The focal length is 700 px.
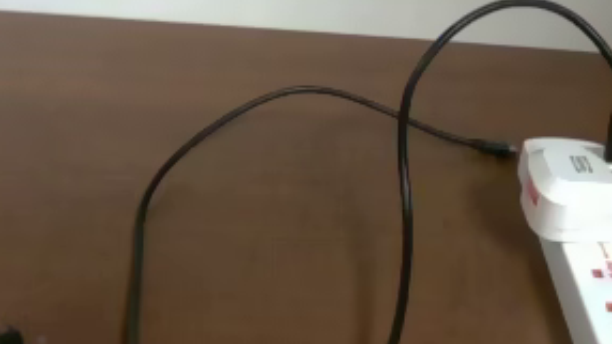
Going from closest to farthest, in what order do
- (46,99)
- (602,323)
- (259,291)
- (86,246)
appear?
1. (602,323)
2. (259,291)
3. (86,246)
4. (46,99)

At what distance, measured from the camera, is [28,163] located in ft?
1.43

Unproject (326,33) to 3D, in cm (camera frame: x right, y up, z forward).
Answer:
(1.9, 12.5, 61.9)

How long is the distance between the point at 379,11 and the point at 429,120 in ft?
0.50

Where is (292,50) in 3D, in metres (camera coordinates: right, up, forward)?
(-0.011, 0.103, 0.585)

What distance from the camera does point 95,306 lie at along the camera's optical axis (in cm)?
34.2

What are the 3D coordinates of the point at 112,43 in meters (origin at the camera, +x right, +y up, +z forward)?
(-0.158, 0.106, 0.581)

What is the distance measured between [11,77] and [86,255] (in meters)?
0.22

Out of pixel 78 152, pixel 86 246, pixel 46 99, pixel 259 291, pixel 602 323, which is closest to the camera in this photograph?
pixel 602 323

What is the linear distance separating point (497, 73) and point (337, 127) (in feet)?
0.55

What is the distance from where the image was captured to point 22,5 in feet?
2.04

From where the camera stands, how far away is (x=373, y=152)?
460 mm

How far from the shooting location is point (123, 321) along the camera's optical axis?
335 millimetres

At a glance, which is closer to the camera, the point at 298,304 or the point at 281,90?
the point at 298,304

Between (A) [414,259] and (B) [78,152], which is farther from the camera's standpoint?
(B) [78,152]

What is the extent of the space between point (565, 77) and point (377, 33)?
6.66 inches

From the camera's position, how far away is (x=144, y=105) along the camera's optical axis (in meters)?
0.50

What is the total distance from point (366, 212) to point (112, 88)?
0.23m

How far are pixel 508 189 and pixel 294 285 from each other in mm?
158

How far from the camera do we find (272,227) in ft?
1.29

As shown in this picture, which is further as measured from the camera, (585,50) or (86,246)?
(585,50)

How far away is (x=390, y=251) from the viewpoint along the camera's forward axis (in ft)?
1.24

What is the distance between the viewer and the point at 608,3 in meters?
0.59
